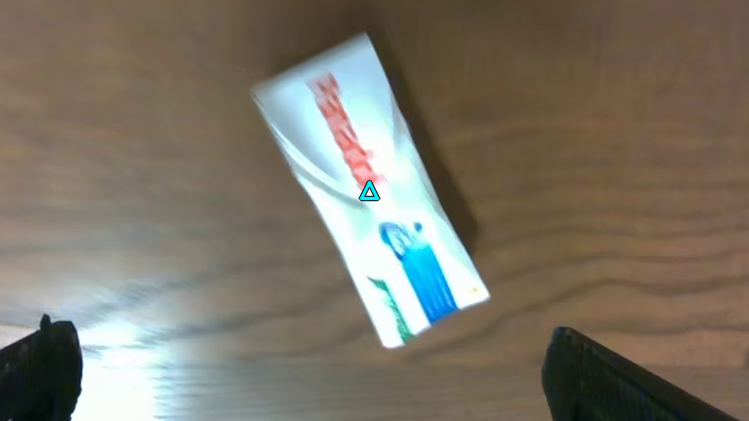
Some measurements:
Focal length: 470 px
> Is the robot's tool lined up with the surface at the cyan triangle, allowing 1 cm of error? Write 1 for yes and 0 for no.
0
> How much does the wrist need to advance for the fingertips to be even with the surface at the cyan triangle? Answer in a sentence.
Projected onto the approach axis, the distance from the fingertips to the surface at the cyan triangle comes to 9.9 cm.
